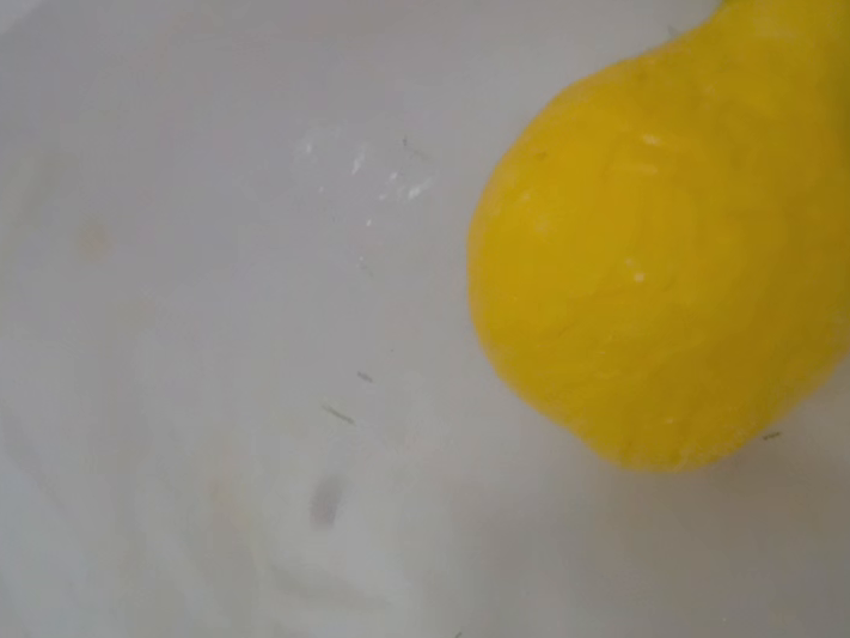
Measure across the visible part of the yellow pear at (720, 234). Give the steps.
Actual size ≈ 5.4 cm
Edge pixels: (617, 64), (813, 387)
Size in pixels = sqrt((813 - 617)^2 + (387 - 64)^2) = 378 px
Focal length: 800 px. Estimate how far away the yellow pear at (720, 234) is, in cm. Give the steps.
Distance = focal length * actual size / size in pixels = 800 * 5.4 / 378 = 11.4 cm
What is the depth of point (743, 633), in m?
0.12
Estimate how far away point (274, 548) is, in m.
0.18
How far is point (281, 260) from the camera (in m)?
0.21
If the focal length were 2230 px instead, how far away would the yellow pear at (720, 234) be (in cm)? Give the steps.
Distance = focal length * actual size / size in pixels = 2230 * 5.4 / 378 = 31.9 cm
